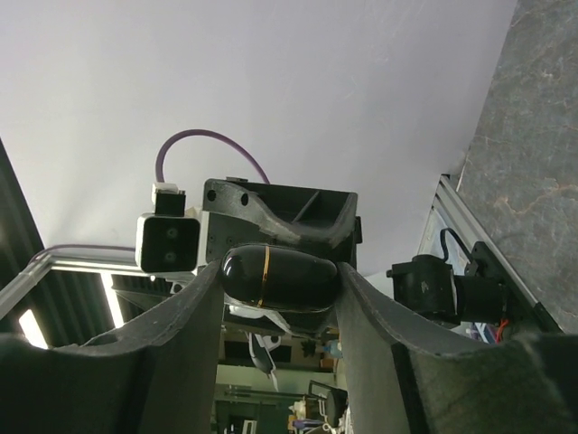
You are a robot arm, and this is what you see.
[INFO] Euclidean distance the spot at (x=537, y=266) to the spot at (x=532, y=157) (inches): 5.4
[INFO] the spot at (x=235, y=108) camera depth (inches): 26.5
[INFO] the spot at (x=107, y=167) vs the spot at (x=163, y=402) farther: spot at (x=107, y=167)
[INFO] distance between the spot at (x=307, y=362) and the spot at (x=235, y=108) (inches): 171.8
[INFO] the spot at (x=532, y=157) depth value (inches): 17.4
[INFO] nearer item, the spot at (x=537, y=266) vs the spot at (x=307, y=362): spot at (x=537, y=266)
